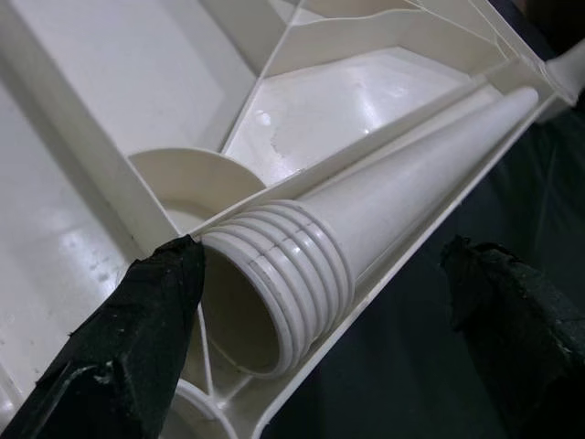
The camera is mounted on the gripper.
What's the range from the camera to the spot at pixel (x=167, y=349)? Round it. Reply in plain English. The depth of the spot at pixel (x=167, y=349) is 7 cm.
Please compute the straight-line distance between the spot at pixel (x=375, y=390) and the spot at pixel (x=35, y=302). Round it. Reply in plain English. The distance separating the spot at pixel (x=375, y=390) and the spot at pixel (x=35, y=302) is roughly 13 cm.
Find the depth of the spot at pixel (x=24, y=128). Round it. Reply in plain English. The range from the camera to the spot at pixel (x=24, y=128) is 13 cm.
